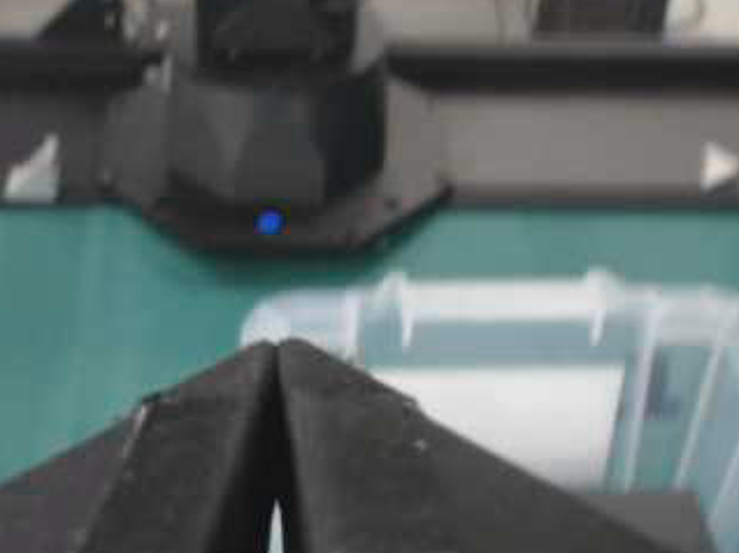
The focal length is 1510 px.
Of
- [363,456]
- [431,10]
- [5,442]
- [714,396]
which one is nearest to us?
[363,456]

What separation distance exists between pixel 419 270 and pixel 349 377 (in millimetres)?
668

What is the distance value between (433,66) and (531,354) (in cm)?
40.7

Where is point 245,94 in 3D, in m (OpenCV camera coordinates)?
(-0.062, -0.091, 0.759)

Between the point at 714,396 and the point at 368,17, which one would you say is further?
the point at 368,17

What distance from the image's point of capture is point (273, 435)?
150 mm

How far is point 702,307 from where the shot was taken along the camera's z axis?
1.788 feet

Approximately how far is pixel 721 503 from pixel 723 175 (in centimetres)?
35.8

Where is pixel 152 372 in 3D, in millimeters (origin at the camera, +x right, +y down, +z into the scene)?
(-105, 47, 729)

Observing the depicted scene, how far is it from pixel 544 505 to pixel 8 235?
2.427ft

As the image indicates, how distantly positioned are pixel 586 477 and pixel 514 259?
234mm

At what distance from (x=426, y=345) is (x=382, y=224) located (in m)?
0.24

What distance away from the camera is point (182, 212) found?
79.1 cm

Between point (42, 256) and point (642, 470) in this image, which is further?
point (42, 256)

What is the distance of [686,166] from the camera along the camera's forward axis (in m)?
0.88

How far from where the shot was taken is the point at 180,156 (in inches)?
31.74

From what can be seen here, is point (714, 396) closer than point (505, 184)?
Yes

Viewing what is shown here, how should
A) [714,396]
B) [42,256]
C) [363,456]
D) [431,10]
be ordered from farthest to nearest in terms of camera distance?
[431,10] → [42,256] → [714,396] → [363,456]

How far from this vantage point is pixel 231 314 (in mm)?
766

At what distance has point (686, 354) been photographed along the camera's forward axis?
560mm

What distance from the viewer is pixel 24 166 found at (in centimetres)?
83.5

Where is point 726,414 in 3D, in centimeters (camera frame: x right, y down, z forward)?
(12.8, 5.0, 54.9)

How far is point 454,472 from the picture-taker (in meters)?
0.11
